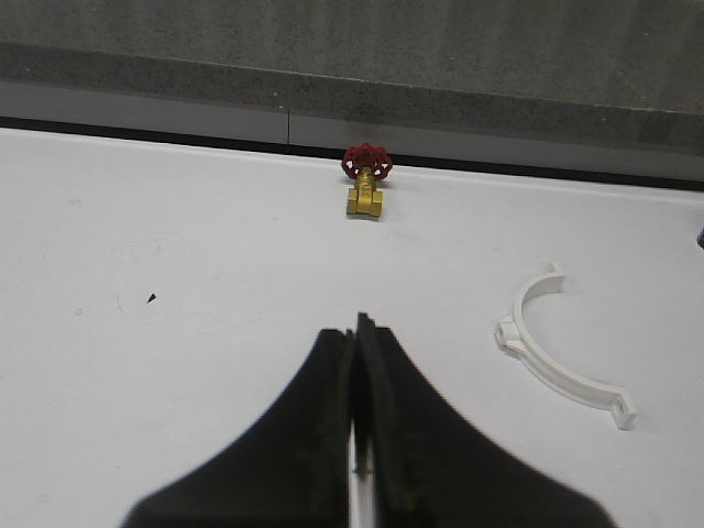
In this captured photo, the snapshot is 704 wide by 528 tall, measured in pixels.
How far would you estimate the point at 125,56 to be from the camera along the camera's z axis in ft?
1.737

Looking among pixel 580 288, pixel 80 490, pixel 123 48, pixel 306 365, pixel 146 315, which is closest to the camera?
pixel 306 365

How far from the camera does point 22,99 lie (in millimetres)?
569

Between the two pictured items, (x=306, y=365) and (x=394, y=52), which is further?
(x=394, y=52)

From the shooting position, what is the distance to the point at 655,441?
0.368 m

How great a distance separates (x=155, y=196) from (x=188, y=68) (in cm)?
13.1

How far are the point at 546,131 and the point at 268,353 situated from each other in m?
0.378

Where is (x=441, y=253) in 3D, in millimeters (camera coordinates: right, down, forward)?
(82, 13, 499)

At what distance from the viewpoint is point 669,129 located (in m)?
0.567

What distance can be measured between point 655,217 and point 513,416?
1.067 ft

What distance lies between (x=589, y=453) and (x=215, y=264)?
1.030 ft

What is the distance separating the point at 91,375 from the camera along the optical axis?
365 millimetres

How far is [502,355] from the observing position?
41.4 centimetres

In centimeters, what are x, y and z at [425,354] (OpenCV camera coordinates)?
(5.4, 8.7, 40.7)

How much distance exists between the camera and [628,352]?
42.8 cm

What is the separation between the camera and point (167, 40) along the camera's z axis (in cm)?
56.3

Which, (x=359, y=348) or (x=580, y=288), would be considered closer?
(x=359, y=348)

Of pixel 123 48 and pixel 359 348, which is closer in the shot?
pixel 359 348

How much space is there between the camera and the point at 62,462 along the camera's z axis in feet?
1.044

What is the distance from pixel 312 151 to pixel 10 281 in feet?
1.034

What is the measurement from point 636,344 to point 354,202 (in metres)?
0.268

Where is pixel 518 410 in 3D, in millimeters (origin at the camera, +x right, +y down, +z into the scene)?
(115, 119, 377)

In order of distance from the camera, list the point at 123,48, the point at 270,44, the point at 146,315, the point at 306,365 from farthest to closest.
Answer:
the point at 270,44, the point at 123,48, the point at 146,315, the point at 306,365
